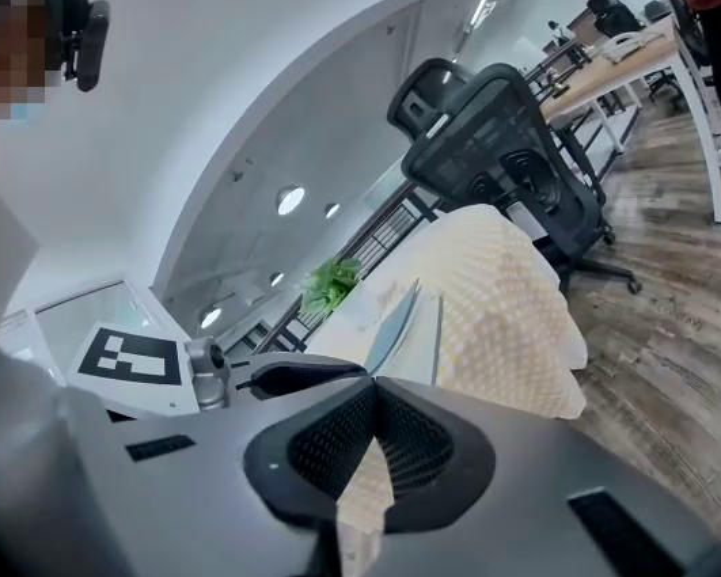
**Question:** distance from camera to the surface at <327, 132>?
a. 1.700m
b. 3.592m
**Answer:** b

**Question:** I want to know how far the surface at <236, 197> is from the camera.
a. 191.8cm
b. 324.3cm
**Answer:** b

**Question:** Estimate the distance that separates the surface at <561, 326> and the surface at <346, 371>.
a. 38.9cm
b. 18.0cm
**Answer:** a

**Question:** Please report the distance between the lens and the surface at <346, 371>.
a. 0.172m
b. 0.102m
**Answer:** a

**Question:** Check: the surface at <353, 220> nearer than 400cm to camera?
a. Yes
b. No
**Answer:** b

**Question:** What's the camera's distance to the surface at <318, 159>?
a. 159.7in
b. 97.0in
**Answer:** a

